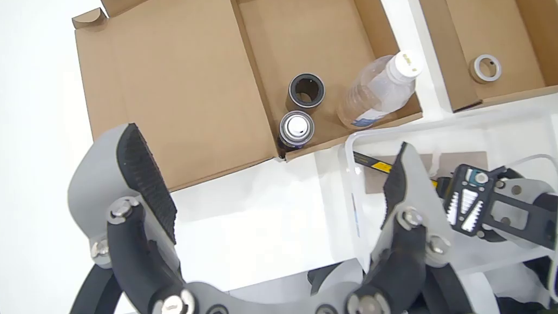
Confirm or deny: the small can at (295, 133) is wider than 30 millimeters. yep
